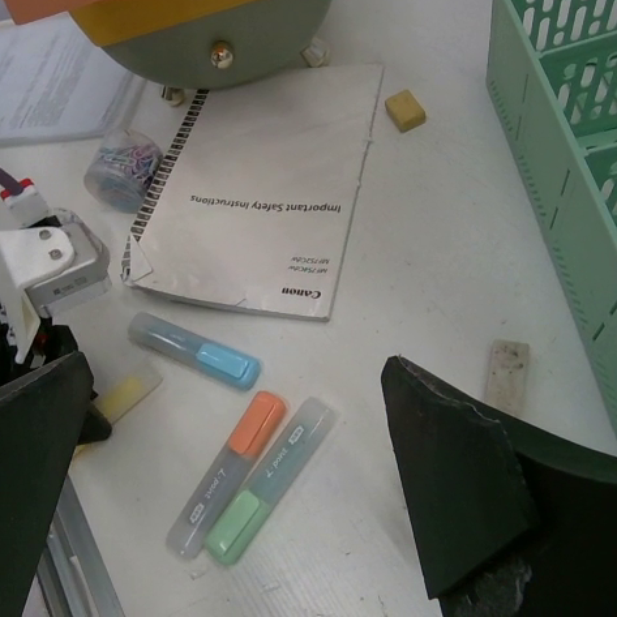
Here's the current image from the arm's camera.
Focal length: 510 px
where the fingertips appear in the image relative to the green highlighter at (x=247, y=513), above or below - Above.
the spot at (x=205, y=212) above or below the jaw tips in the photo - Above.
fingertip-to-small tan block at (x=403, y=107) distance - 35.3cm.
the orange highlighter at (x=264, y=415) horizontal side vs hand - Right.
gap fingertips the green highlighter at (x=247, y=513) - 20.1cm.
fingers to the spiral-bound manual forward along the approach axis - 24.0cm.
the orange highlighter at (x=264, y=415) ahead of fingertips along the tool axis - 8.1cm.
